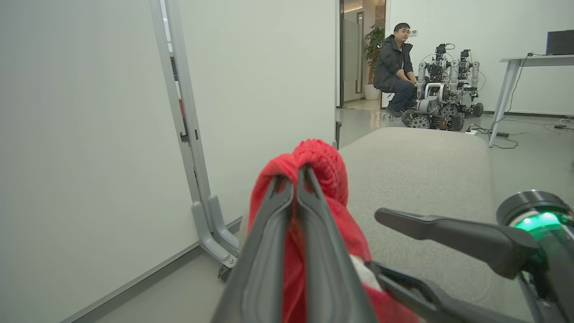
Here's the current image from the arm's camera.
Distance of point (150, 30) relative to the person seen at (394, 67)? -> I'd say 301.6 centimetres.
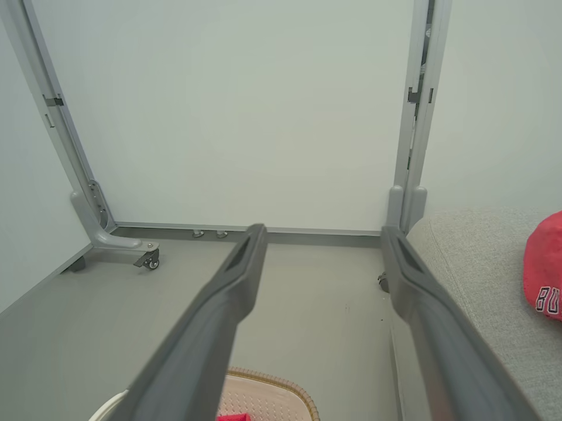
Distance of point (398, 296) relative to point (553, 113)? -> I'd say 86.8 centimetres.
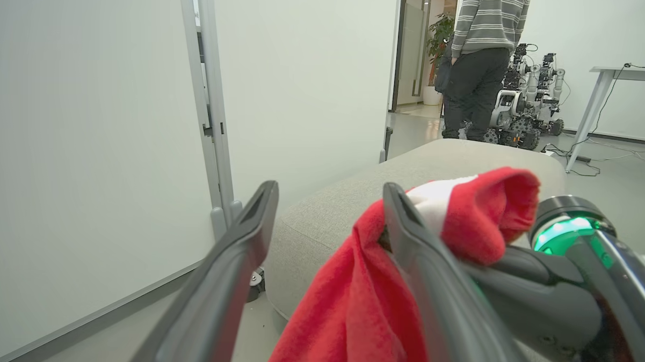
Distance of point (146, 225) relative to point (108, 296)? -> I'd say 20.0 centimetres.
